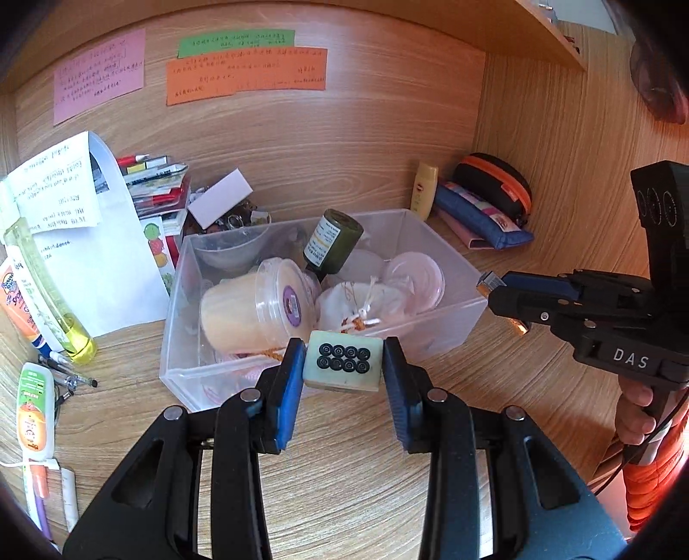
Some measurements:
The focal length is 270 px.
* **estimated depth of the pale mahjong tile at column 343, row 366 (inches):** 4.3
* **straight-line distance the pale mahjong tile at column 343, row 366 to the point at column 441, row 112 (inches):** 18.1
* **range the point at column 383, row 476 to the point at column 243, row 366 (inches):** 4.9
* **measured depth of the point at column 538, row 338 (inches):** 9.9
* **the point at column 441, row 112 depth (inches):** 14.9
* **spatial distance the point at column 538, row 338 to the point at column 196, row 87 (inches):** 20.1
